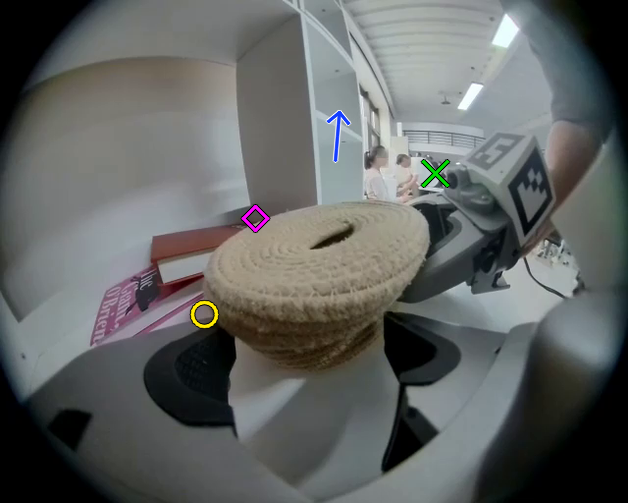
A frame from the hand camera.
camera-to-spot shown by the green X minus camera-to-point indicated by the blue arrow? Estimated 151 cm.
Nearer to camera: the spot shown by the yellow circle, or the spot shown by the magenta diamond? It's the spot shown by the yellow circle.
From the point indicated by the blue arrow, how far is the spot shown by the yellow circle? About 60 cm apart.
